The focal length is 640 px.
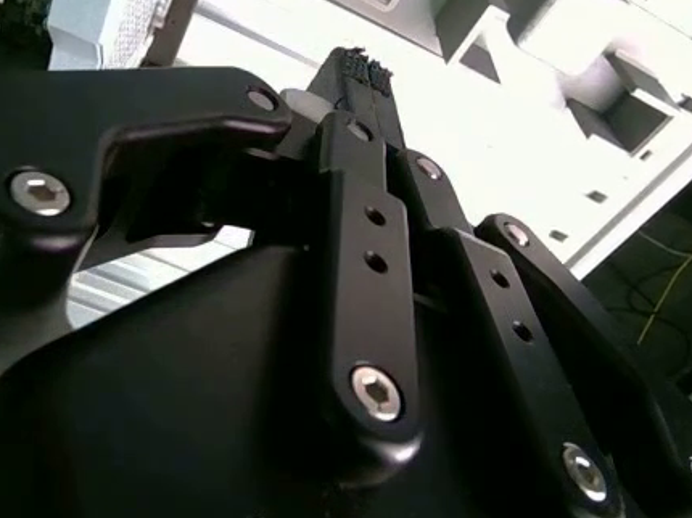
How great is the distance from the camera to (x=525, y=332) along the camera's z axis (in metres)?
0.100

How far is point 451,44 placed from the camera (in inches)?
12.80

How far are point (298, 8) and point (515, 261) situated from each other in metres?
0.266

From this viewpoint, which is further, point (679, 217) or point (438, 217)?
point (679, 217)

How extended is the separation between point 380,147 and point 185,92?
0.043 m

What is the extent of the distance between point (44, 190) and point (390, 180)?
76mm

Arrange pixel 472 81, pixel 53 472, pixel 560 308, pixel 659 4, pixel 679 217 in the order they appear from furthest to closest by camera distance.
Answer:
1. pixel 679 217
2. pixel 472 81
3. pixel 659 4
4. pixel 560 308
5. pixel 53 472

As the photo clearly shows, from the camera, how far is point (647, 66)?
0.367m

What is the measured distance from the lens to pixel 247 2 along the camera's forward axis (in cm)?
34.2

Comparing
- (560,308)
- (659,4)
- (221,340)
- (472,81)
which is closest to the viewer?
(221,340)

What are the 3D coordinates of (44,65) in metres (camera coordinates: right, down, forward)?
(-0.165, -0.106, 0.331)

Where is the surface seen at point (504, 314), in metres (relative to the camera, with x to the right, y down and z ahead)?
(0.024, 0.008, 0.099)

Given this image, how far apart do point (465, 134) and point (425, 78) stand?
0.160ft

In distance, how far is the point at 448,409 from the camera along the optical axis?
0.089 metres

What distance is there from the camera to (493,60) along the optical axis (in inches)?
13.96

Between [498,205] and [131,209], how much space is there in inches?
14.65

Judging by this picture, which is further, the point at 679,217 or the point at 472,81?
the point at 679,217

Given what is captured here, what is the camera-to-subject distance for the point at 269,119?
4.47 inches

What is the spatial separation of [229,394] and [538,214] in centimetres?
40.9

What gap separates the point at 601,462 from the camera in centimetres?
8.4

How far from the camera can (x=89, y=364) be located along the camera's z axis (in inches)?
2.52

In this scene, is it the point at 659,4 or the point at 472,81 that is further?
the point at 472,81

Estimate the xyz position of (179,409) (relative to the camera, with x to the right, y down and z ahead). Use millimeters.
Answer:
(-17, 15, 66)
